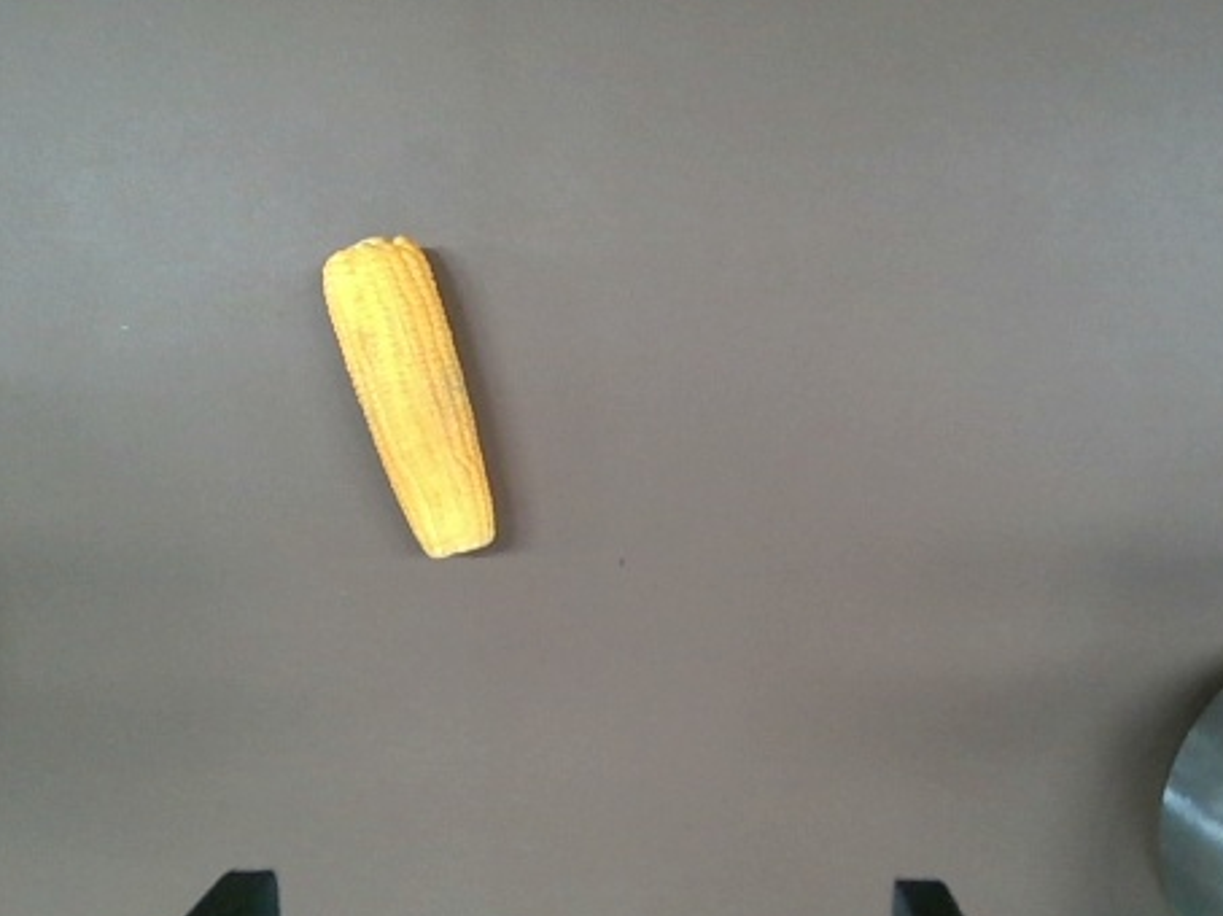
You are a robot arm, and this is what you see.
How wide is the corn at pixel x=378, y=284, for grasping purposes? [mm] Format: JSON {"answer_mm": 48}
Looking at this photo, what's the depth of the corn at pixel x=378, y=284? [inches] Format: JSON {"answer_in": 18.9}
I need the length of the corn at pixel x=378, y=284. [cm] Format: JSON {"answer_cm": 15.2}
